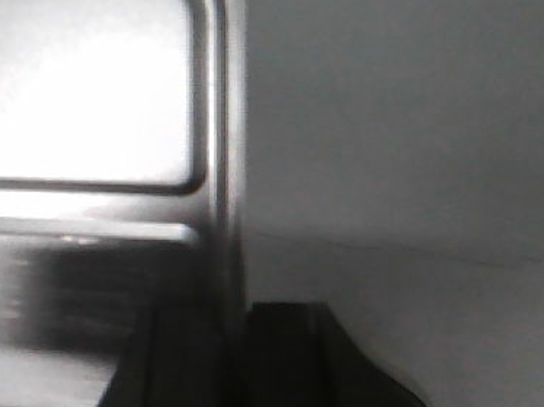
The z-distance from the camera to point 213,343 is 0.10 metres.
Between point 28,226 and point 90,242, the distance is 0.01 metres.
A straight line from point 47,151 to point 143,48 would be 0.02 metres long.
